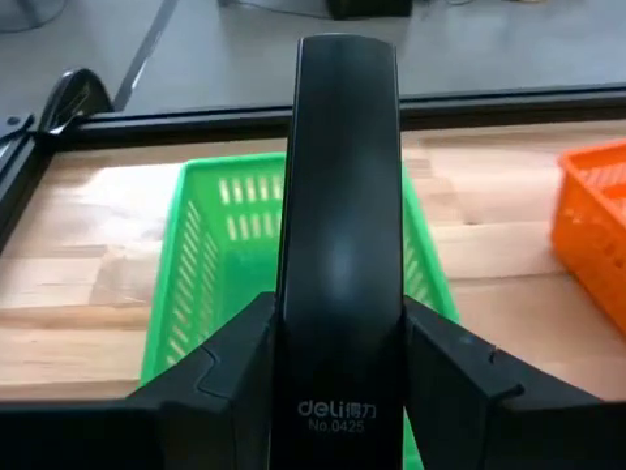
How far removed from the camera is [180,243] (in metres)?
0.201

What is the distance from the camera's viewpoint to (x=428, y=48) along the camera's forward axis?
2.176m

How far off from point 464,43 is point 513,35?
0.906 ft

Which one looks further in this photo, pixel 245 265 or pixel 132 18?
pixel 132 18

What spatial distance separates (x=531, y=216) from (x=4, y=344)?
0.314 metres

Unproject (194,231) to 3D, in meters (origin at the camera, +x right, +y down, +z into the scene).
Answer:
(-0.063, -0.002, 0.222)

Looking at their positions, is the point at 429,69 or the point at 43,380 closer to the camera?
the point at 43,380

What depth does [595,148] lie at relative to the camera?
223 mm

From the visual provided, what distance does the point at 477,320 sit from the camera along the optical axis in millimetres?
222

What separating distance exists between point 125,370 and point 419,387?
0.173m

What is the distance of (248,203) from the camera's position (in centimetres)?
23.7

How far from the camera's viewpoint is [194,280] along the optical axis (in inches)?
8.16

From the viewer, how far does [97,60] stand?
2.190 meters

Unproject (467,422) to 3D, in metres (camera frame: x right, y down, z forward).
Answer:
(0.024, 0.030, 0.067)

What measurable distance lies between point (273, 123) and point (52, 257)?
17.9 cm

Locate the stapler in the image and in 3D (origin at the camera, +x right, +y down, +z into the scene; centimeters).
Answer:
(339, 196), at (0.6, -0.9, 10.0)

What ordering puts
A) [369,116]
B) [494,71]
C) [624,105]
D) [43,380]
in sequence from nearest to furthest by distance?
[369,116]
[43,380]
[624,105]
[494,71]

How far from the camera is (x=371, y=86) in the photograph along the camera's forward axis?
112 millimetres
